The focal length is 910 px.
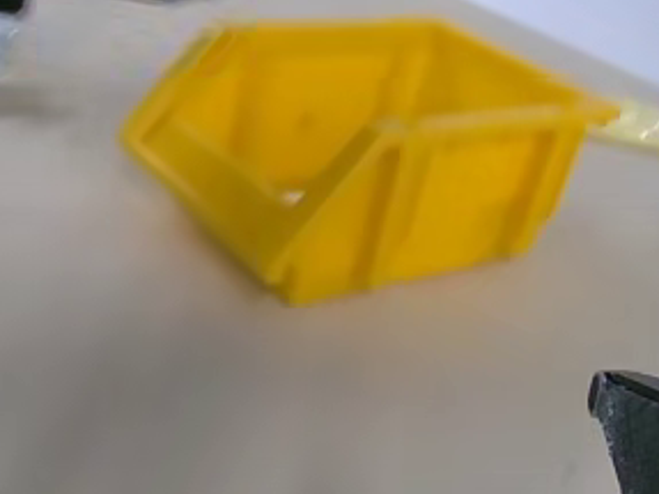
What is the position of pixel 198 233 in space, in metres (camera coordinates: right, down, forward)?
(-0.062, -0.006, 0.424)

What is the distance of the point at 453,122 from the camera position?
1.168 ft

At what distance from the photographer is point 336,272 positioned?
363mm

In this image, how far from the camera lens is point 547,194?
0.419 meters

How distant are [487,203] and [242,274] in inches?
4.35

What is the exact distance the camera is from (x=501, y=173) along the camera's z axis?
0.394 m

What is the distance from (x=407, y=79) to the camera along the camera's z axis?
0.487 metres

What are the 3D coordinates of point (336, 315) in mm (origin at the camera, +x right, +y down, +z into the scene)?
(2, 30, 389)

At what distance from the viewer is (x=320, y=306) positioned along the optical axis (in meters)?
0.393

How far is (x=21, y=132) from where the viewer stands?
18.33 inches

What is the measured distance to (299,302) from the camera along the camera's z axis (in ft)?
1.197

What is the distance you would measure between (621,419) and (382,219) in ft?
0.851

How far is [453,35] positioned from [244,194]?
0.607 feet

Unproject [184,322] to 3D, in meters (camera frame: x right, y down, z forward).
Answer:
(-0.059, 0.031, 0.362)

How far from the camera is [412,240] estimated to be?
1.238 ft
